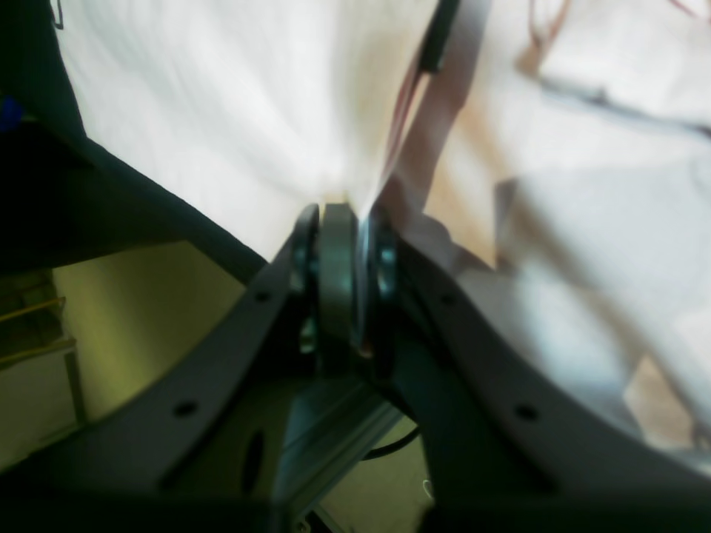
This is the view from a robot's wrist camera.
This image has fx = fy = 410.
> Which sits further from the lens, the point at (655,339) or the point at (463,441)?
The point at (655,339).
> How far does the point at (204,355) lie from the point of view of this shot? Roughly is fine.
Roughly 7 centimeters.
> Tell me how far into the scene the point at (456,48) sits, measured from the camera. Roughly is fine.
Roughly 10 centimeters.
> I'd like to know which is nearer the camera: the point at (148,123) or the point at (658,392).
The point at (658,392).
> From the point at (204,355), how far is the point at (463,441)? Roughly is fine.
Roughly 4 centimeters.
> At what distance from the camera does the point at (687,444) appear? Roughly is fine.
Roughly 9 centimeters.
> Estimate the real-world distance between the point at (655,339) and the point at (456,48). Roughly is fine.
Roughly 8 centimeters.
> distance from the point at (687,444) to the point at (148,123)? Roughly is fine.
Roughly 21 centimeters.
